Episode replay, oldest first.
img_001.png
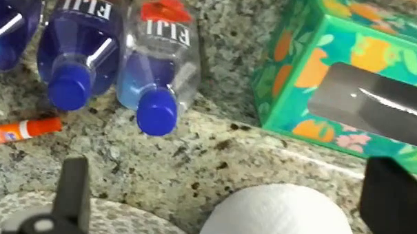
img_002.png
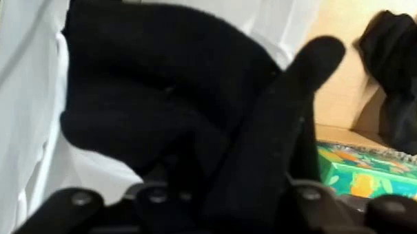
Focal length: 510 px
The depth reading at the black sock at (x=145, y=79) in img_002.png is 150 mm.
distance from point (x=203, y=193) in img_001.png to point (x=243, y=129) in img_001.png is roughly 77 mm
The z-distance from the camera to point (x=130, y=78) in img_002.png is 150 mm.
